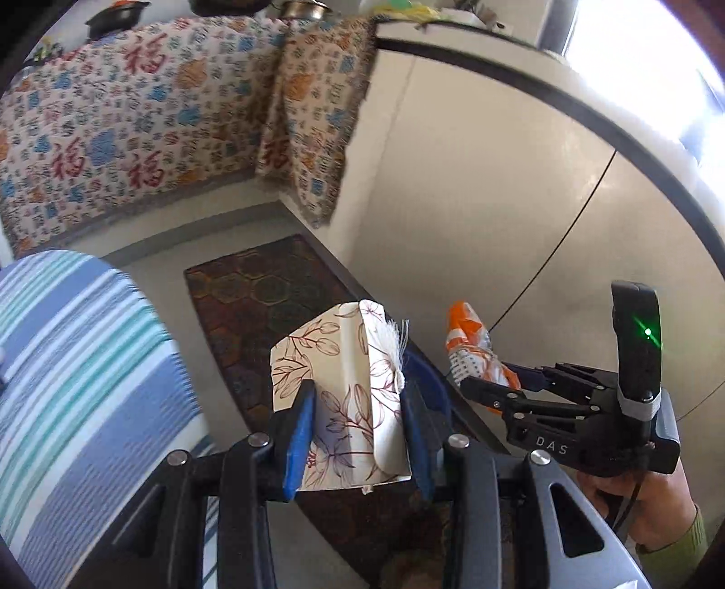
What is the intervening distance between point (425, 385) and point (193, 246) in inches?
36.13

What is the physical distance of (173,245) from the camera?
33.17 inches

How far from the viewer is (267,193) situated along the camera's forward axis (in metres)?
0.945

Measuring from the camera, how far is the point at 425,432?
8.2 centimetres

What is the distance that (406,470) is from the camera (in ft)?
0.310

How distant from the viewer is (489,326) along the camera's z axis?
20.44 inches

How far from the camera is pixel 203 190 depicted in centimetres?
74.5

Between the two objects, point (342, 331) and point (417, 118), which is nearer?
point (342, 331)

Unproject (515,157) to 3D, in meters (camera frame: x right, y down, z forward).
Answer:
(0.255, -0.251, 0.346)

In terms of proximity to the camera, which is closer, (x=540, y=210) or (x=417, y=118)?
(x=540, y=210)

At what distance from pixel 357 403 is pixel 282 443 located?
0.115 feet

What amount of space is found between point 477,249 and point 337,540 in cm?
67.5

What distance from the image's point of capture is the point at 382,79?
45.1 cm

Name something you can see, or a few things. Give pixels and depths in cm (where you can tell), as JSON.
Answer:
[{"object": "floral-print tissue box", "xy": [340, 385], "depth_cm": 10.7}, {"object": "striped cloth", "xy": [90, 362]}]

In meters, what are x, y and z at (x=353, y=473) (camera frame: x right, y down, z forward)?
(-0.002, 0.059, 0.090)

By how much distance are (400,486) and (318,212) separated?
2.530ft

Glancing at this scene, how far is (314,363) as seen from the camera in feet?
0.395

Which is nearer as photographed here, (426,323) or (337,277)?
(426,323)
